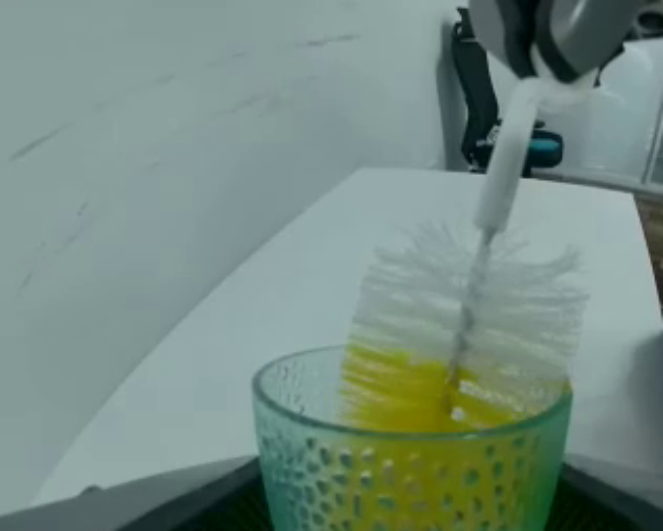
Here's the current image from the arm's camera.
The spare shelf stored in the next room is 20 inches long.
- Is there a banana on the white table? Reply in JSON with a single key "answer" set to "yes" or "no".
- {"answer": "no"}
- depth from camera for pixel (x=385, y=231)
Tell me briefly.
- Roughly 19.6 in.
- distance from camera to pixel (x=275, y=248)? Tell me briefly.
- About 21.3 in.
- distance camera the cup near (x=410, y=498)
Tell me briefly.
- 2.2 in, roughly.
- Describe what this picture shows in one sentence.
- A brush with white and yellow bristles is held partly inside a translucent green textured cup, with a white table, a marked white wall and a dark chair behind it.
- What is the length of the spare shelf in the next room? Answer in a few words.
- 20 inches
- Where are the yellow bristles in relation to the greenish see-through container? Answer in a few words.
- Partly inside it
